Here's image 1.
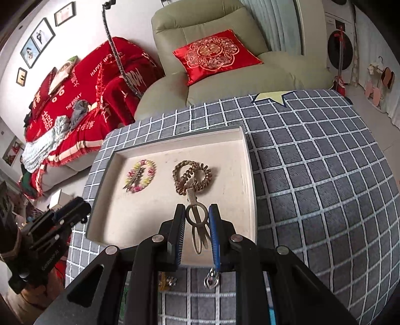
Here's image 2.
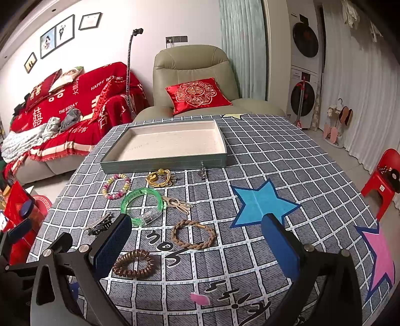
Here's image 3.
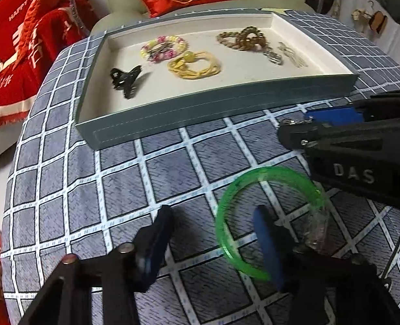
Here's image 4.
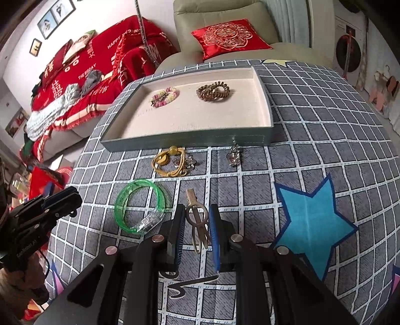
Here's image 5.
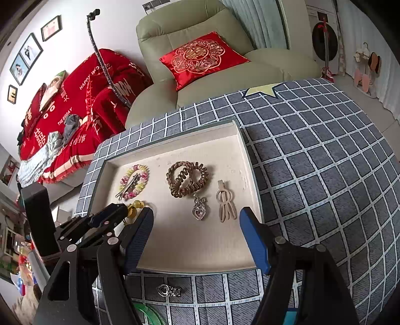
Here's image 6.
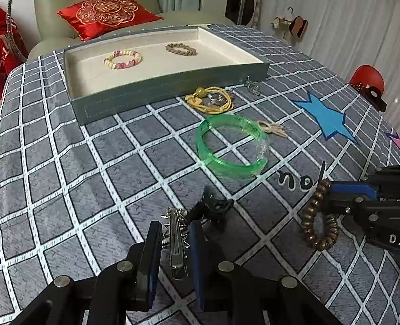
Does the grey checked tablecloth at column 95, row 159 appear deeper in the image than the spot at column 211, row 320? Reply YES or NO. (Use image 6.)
YES
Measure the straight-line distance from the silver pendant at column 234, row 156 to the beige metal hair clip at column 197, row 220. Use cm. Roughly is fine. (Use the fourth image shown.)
10
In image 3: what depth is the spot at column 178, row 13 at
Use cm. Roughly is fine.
62
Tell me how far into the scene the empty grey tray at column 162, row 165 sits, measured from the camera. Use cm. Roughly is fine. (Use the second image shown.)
31
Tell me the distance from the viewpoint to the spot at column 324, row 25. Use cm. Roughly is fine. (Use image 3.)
34
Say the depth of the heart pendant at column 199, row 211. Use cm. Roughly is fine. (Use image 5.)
20
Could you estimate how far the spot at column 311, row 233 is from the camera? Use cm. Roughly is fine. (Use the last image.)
14
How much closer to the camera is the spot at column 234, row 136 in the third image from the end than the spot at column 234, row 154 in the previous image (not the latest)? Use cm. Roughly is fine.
5
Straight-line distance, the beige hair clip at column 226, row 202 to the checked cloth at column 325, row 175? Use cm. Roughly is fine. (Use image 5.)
15
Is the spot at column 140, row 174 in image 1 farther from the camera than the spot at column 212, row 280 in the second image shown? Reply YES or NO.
YES
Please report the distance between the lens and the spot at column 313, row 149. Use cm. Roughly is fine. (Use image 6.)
22
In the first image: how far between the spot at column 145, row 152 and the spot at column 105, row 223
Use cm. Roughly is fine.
17
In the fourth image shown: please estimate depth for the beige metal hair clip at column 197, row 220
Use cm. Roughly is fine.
12
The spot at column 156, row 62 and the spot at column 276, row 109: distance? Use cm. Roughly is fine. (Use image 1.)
142
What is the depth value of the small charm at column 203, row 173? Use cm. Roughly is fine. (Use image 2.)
31
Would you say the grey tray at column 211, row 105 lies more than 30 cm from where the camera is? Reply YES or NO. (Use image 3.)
NO
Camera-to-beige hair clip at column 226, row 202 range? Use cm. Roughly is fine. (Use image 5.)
19
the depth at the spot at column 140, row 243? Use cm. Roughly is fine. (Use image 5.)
9
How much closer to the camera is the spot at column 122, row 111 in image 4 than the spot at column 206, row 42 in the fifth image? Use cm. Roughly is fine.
36
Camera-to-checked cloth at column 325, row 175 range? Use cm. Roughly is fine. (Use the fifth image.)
16
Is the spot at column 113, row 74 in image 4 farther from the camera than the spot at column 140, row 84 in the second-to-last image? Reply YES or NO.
NO
